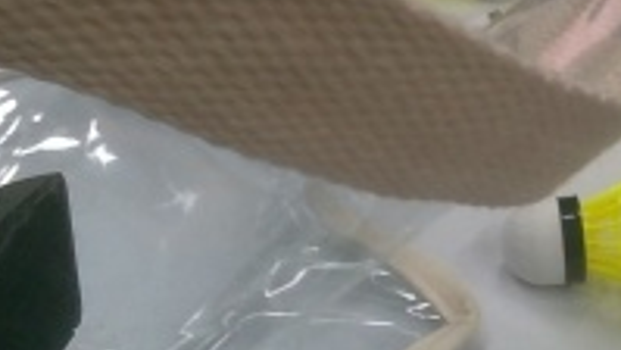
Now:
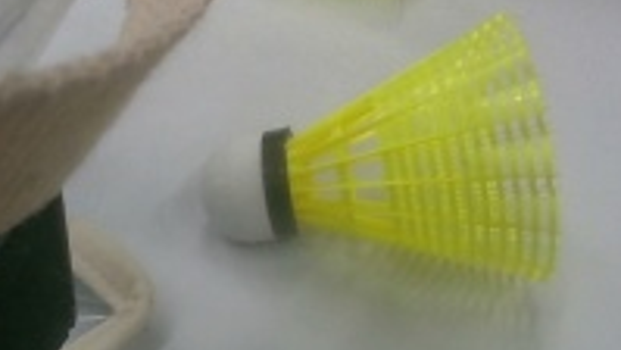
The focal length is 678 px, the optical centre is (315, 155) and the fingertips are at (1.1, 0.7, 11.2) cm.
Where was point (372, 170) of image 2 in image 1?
out of view
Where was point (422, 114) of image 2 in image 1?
out of view
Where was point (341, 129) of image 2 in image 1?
out of view
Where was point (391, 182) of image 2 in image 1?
out of view
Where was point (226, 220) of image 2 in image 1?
[524, 263]
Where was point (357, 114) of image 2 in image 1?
out of view
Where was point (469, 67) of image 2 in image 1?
out of view
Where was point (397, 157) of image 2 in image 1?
out of view
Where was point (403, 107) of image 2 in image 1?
out of view
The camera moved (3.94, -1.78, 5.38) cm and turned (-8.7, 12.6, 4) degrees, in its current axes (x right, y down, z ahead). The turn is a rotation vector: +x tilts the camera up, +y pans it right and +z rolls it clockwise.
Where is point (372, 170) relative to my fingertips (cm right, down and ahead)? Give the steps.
Same point in image 1: out of view, so can't triangulate
Estimated depth ≈ 15.2 cm
Right of the camera = (x - centre x) · depth / focal length = (372 - 315) · 15.2 / 678 = 1.3 cm
Down from the camera = (y - centre y) · depth / focal length = (170 - 155) · 15.2 / 678 = 0.3 cm
Offset = (right, down, depth) - fingertips = (1.3, 0.3, 15.2) - (1.1, 0.7, 11.2) = (0.2, -0.4, 4.0) cm
Between the fingers? no
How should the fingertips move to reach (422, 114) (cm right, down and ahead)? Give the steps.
Same point in image 1: out of view, so can't triangulate
Estimated depth ≈ 14.7 cm
Right of the camera = (x - centre x) · depth / focal length = (422 - 315) · 14.7 / 678 = 2.3 cm
Down from the camera = (y - centre y) · depth / focal length = (114 - 155) · 14.7 / 678 = -0.9 cm
Offset = (right, down, depth) - fingertips = (2.3, -0.9, 14.7) - (1.1, 0.7, 11.2) = (1.2, -1.6, 3.5) cm
Between the fingers? no
